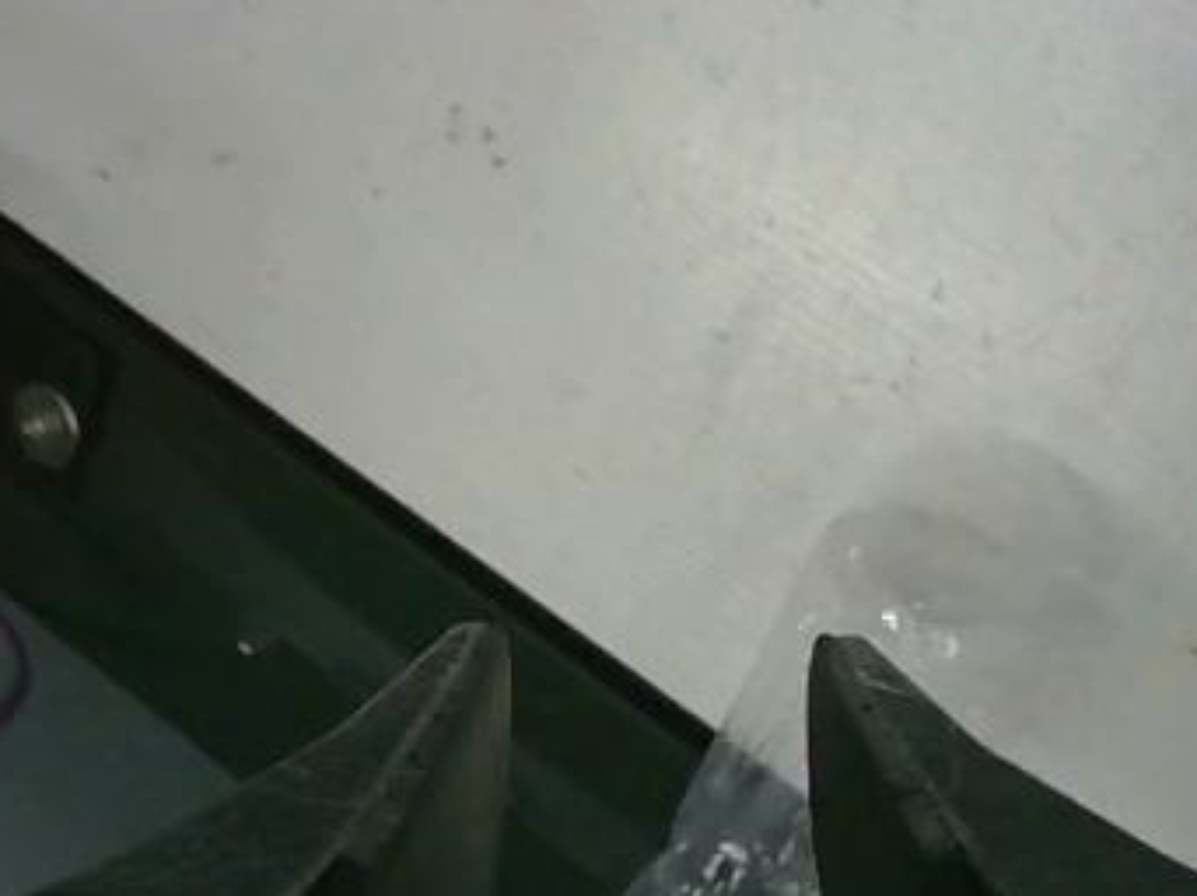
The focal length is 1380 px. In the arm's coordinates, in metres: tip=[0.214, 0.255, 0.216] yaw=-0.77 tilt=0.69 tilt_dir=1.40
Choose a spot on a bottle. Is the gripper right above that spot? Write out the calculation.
Bottle: pixel (960, 568)
Going straight down, the gripper lands at: (1038, 317)
Gap right in the picture ≈ -0.014 m
Gap up in the picture ≈ -0.068 m
Picture right, in the arm's axes = (cos(yaw), sin(yaw)) = (cos(-0.77), sin(-0.77)) = (0.718, -0.696)
Picture up, in the arm's axes = (-sin(yaw), cos(yaw)) = (0.696, 0.718)
Move = gap right × picture right + gap up × picture up = -0.014 × (0.718, -0.696) + (-0.068) × (0.696, 0.718) = (-0.057, -0.039) m
Target = tip + move = (0.214, 0.255) + (-0.057, -0.039) = (0.157, 0.216) m
Distance to move = √((-0.057)² + (-0.039)²) = 0.069 m
Lined up (within 0.02 m)? 0.069 ≥ 0.02, so no
